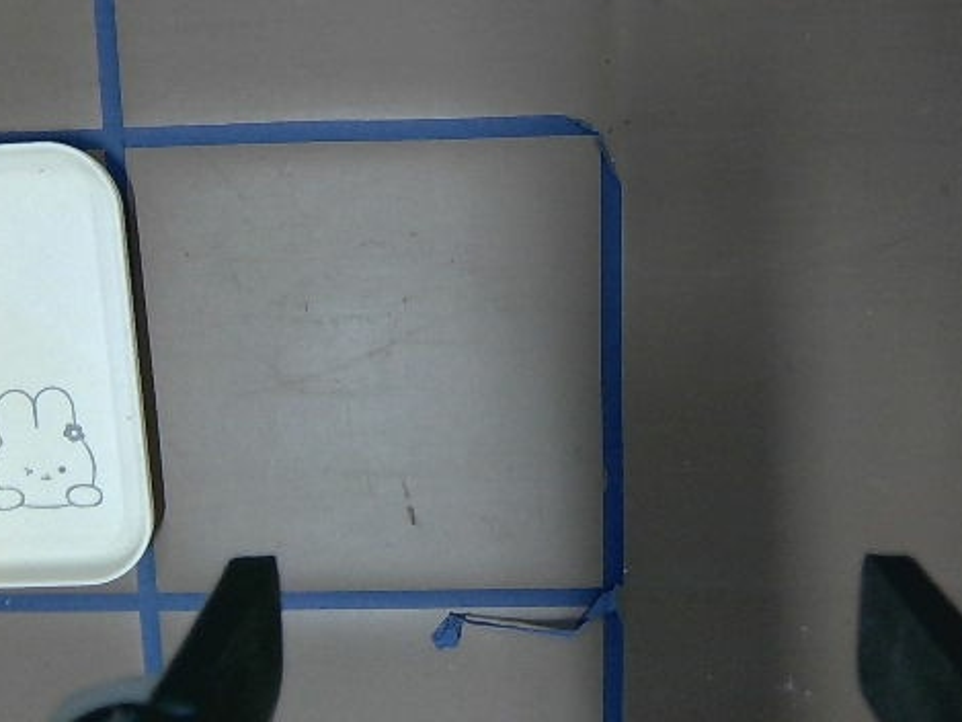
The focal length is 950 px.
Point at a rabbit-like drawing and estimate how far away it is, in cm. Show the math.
Position in the image: (42, 464)
Edge pixels: (40, 393), (45, 507)
Size in pixels = sqrt((45 - 40)^2 + (507 - 393)^2) = 114 px
Actual size: about 6.1 cm
Distance from the camera = focal length * actual size / size in pixels = 950 * 6.1 / 114 = 50.8 cm
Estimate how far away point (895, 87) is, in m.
0.449
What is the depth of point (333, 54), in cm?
45.5
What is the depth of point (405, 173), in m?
0.462
